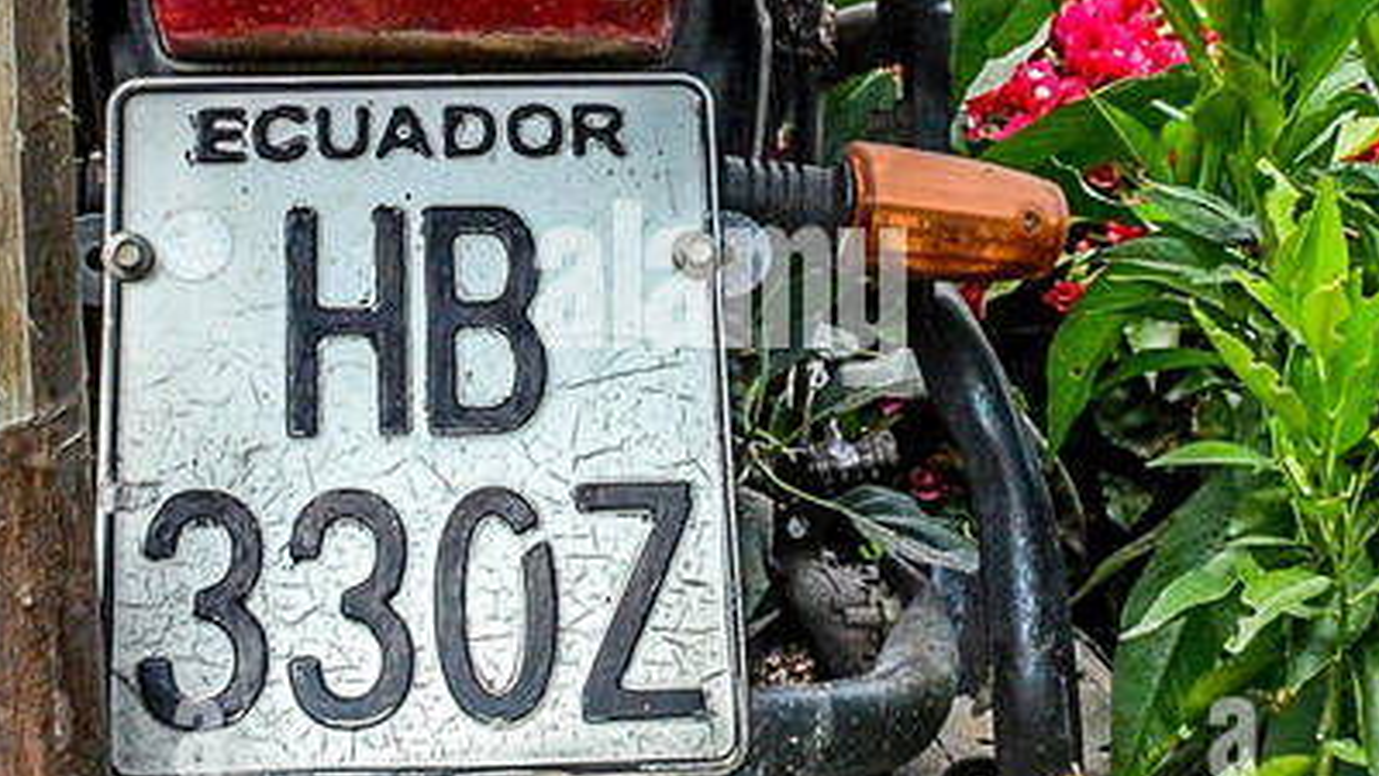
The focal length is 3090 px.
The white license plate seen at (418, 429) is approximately 18 cm in width.
